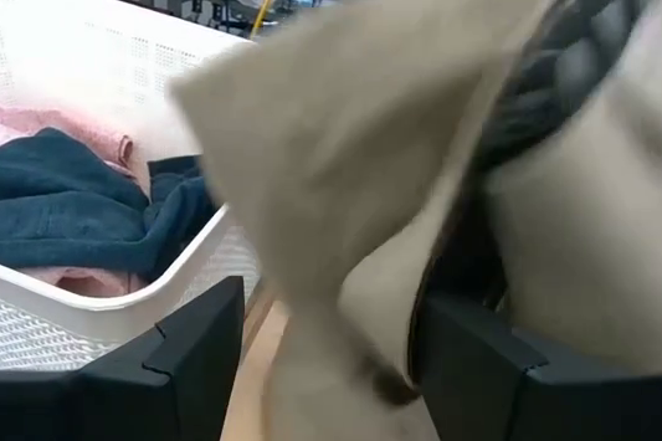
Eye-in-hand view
Q1. Along the line the hand is pointing, how far ahead of the fingertips does the navy garment near (30, 204) lie?
A1. roughly 17.1 cm

Q2. Sideways distance, fingertips to the navy garment near (30, 204)?
A2. left 19.1 cm

